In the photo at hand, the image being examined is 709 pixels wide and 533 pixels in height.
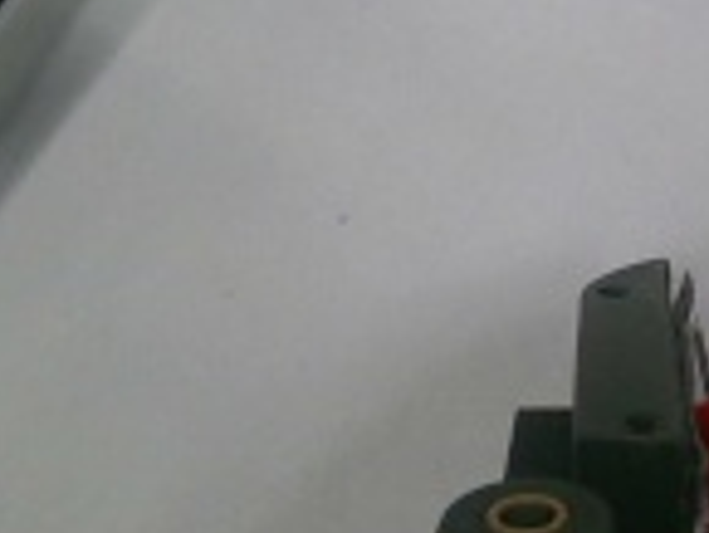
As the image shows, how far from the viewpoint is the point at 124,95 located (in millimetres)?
124

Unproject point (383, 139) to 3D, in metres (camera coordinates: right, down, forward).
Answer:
(0.004, -0.014, 0.121)

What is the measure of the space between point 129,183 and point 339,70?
26 mm

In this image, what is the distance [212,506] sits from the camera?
0.11 metres

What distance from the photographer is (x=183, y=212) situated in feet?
0.39

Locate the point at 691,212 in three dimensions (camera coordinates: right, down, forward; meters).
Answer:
(0.038, -0.006, 0.115)

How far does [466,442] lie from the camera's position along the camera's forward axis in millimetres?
108

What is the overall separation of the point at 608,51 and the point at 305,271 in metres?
0.04

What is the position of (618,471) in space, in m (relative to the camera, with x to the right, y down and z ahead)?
(0.019, 0.015, 0.074)

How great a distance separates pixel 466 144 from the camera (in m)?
0.12

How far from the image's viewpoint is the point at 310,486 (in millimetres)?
108

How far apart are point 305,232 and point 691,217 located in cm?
4.2

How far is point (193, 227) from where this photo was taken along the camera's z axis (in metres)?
0.12

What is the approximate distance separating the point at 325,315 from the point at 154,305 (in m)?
0.02

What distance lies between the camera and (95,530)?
0.11 m

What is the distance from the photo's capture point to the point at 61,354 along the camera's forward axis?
0.377 ft
